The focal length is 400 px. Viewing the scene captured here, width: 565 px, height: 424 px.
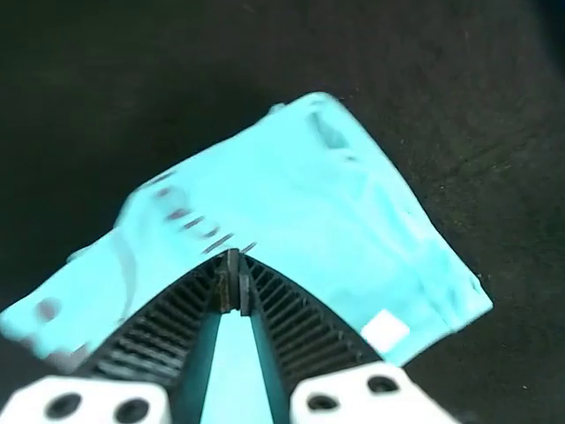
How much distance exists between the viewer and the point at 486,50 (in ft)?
0.537

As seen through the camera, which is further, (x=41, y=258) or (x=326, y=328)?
(x=41, y=258)

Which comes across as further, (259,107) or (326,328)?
(259,107)

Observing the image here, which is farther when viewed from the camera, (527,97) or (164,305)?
(527,97)

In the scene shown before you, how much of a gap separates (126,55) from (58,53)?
2.9 cm

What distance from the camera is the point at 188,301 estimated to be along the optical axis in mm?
104

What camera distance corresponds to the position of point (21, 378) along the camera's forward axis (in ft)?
0.649

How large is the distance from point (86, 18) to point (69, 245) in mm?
99

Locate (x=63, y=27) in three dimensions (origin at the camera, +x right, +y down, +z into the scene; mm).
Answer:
(-88, -75, 169)

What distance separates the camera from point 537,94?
0.542 ft

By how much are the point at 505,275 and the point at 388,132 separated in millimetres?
82

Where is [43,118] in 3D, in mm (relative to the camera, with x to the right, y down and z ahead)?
(-99, -38, 175)

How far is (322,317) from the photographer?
0.100m

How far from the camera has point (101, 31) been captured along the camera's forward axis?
169mm

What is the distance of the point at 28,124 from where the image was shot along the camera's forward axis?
176 mm

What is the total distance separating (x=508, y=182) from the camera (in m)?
0.171

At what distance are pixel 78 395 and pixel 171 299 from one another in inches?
1.38
